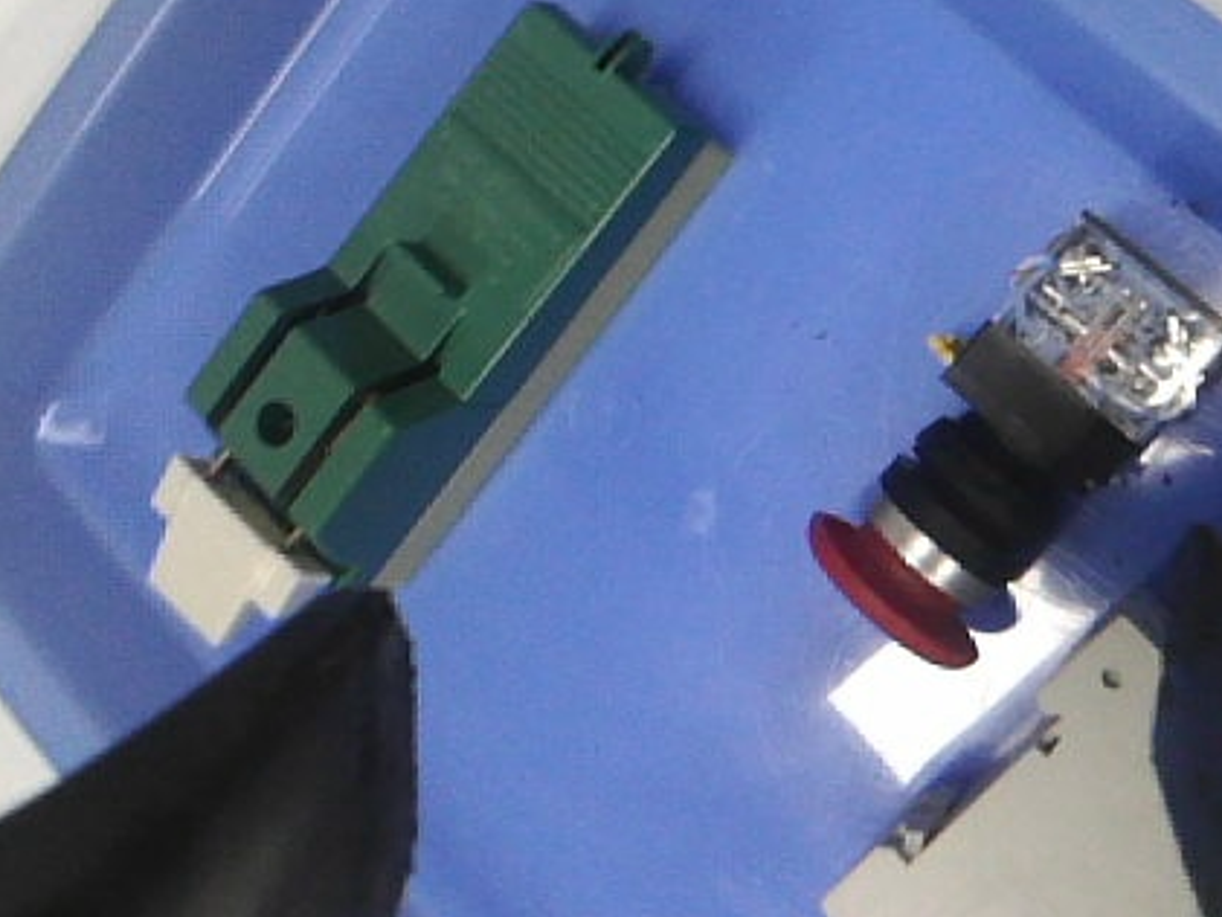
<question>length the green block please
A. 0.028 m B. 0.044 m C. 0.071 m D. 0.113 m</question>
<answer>D</answer>
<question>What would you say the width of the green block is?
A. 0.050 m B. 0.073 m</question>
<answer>A</answer>
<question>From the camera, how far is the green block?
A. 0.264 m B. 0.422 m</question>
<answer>A</answer>
